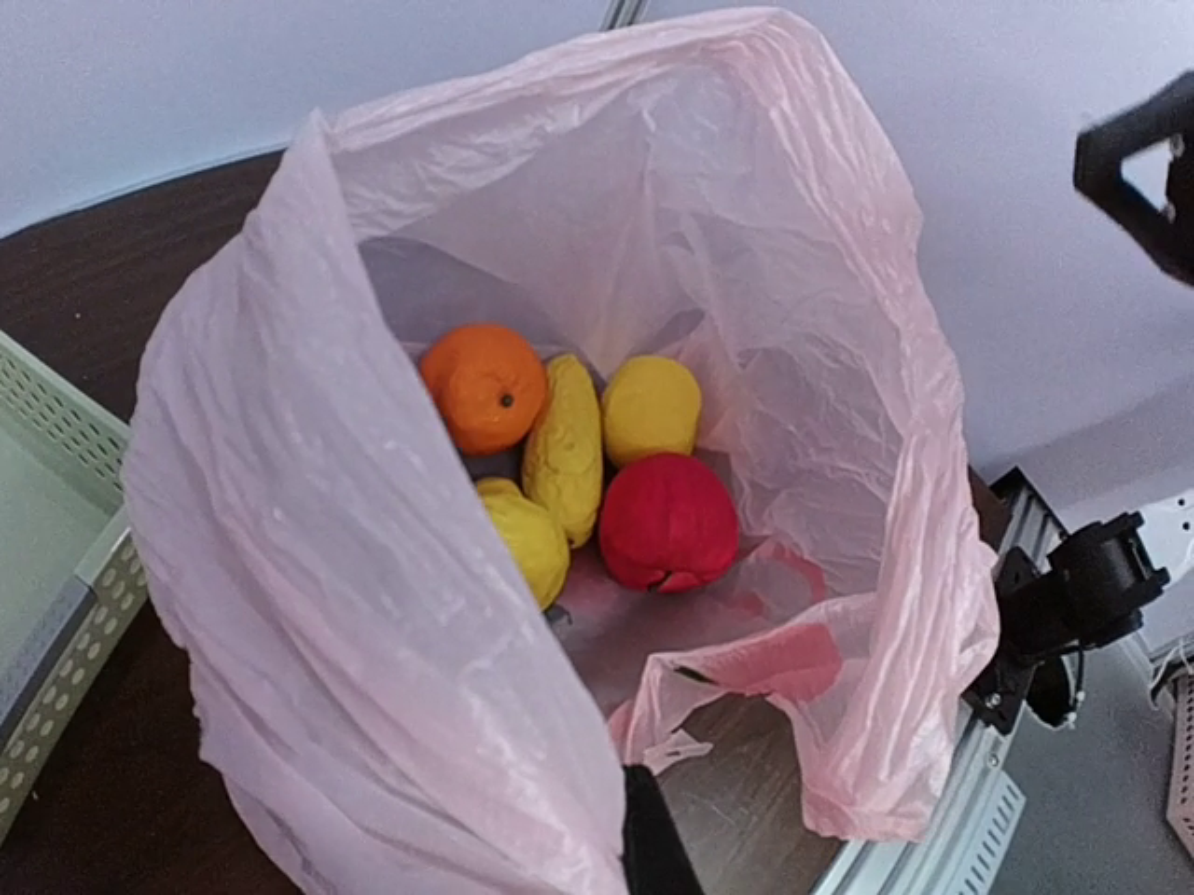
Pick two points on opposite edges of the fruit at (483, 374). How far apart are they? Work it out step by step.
Actual span ≈ 7.0 cm
Edges: (460, 327), (516, 440)
Span in the image = sqrt((516 - 460)^2 + (440 - 327)^2) = 126 px
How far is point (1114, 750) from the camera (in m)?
0.426
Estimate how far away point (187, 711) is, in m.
0.232
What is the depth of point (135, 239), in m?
0.362
